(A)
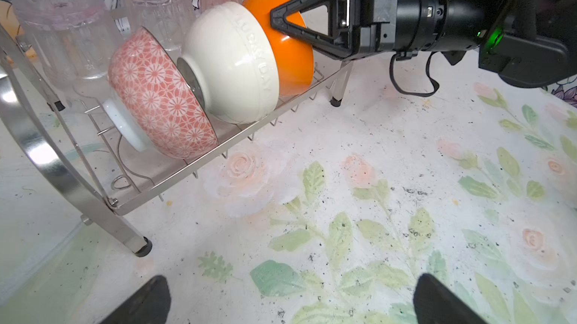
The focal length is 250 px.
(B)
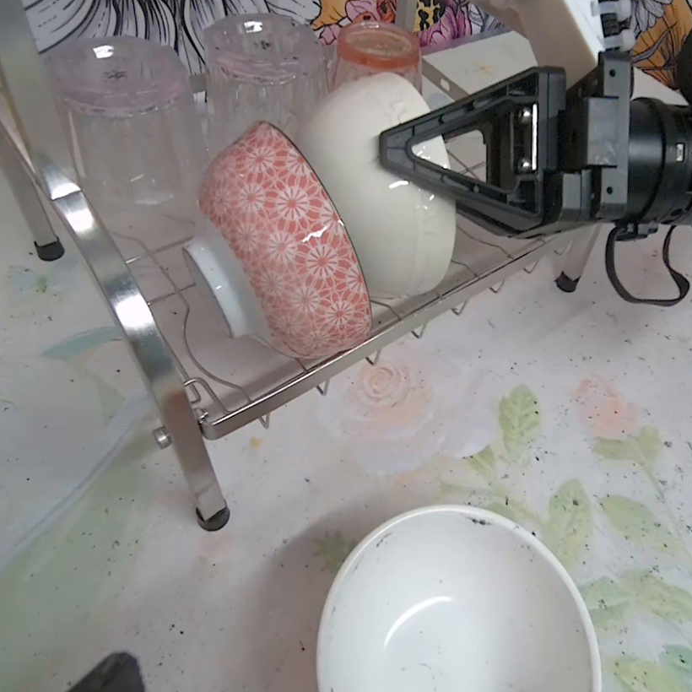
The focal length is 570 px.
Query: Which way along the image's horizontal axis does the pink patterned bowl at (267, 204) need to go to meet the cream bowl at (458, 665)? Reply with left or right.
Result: Right
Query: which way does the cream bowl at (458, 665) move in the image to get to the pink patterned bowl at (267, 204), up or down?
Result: Up
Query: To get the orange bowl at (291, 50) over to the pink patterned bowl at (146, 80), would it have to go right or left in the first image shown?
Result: Left
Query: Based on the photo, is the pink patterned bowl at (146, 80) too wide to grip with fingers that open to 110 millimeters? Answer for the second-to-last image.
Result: No
